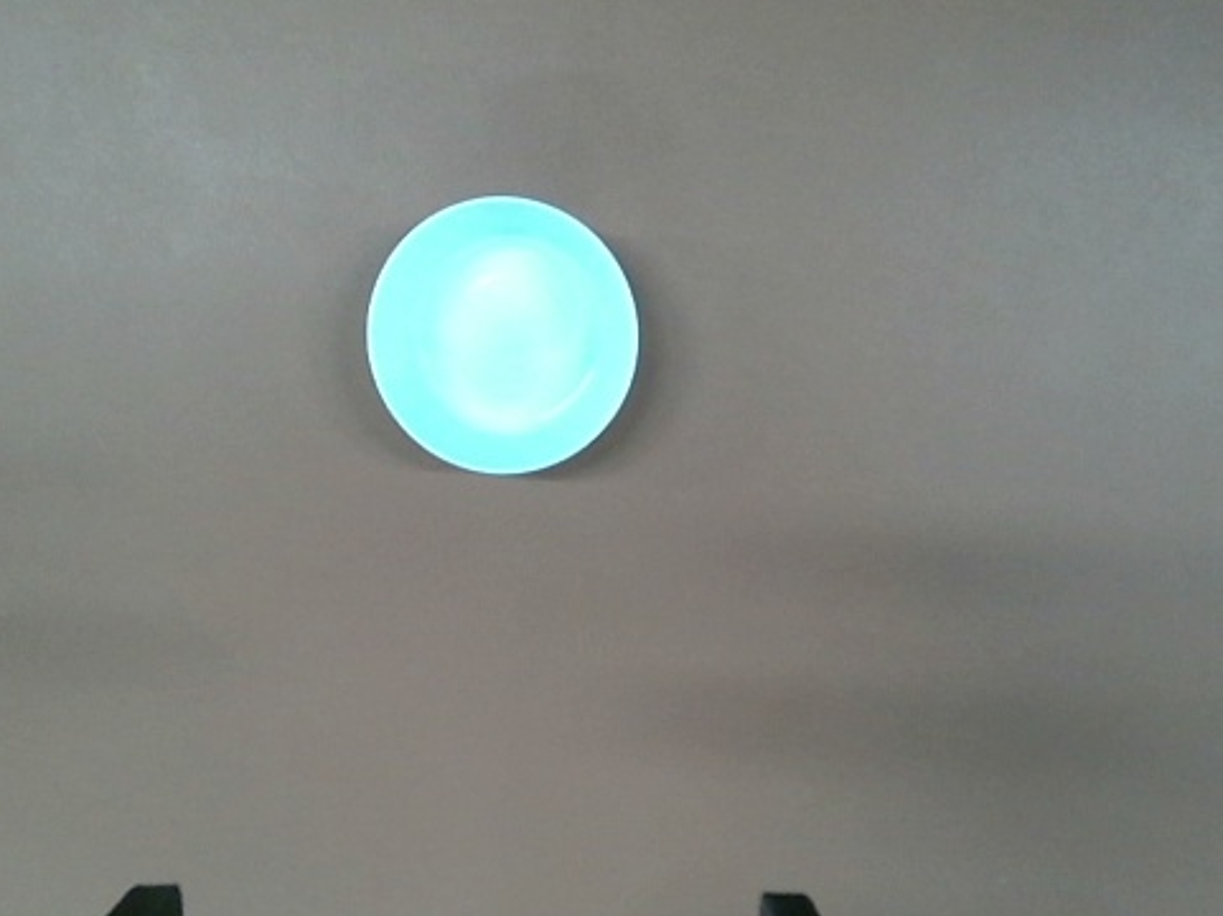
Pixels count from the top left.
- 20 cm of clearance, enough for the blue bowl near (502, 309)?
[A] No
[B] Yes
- B
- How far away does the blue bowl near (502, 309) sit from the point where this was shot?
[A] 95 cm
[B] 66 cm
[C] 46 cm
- C
